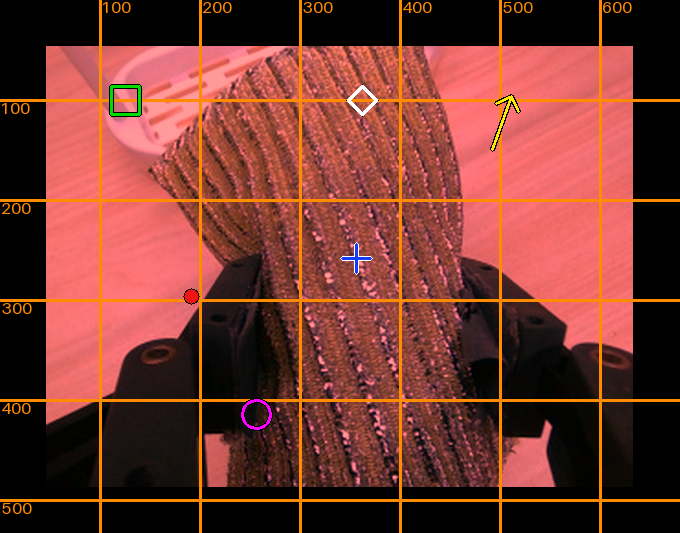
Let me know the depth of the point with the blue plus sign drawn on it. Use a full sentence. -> The distance from the camera to the point with the blue plus sign drawn on it is 89 mm.
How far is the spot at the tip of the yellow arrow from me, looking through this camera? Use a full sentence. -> In camera coordinates, the spot at the tip of the yellow arrow has a depth of 201 mm.
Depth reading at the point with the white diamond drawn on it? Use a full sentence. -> Looking through the camera, the point with the white diamond drawn on it is about 98 mm away.
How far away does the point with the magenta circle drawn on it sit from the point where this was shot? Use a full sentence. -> The estimated depth of the point with the magenta circle drawn on it from the camera is 86 mm.
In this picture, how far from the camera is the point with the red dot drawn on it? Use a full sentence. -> The point with the red dot drawn on it sits 166 mm from the camera.
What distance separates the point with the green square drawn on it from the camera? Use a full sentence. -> Relative to the camera, the point with the green square drawn on it sits at a depth of 170 mm.
